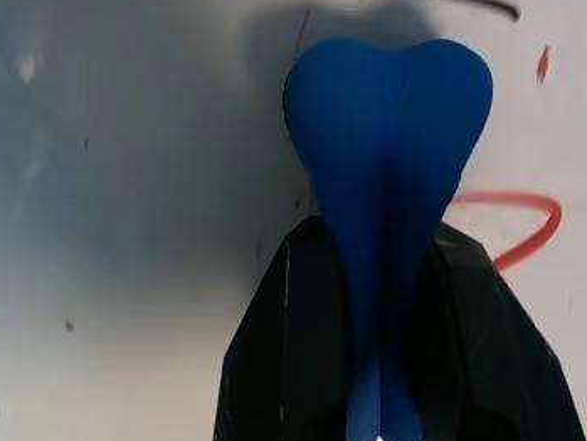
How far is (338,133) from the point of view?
0.101 meters

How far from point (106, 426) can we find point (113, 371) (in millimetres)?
12

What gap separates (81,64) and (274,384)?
59mm

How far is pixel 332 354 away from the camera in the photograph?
0.084 m

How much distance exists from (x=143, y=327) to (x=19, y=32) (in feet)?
0.175

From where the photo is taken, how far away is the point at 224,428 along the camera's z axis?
0.253 feet

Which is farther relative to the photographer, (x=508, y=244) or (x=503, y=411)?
(x=508, y=244)

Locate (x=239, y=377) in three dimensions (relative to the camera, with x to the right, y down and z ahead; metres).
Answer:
(-0.007, 0.019, 0.083)

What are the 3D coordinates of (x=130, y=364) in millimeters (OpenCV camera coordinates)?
(-29, 26, 122)

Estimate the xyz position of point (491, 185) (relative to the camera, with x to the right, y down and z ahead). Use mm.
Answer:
(39, -7, 128)

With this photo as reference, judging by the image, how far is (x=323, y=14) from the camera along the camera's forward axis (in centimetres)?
10.9

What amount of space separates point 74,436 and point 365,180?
7.2 cm

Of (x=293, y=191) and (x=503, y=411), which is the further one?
(x=293, y=191)

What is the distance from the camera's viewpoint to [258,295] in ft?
0.316

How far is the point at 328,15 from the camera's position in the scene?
4.29 inches

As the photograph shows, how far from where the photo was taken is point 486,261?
0.099 m

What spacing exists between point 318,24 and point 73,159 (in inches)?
1.81

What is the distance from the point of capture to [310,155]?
0.338 feet

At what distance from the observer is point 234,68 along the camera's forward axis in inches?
4.28
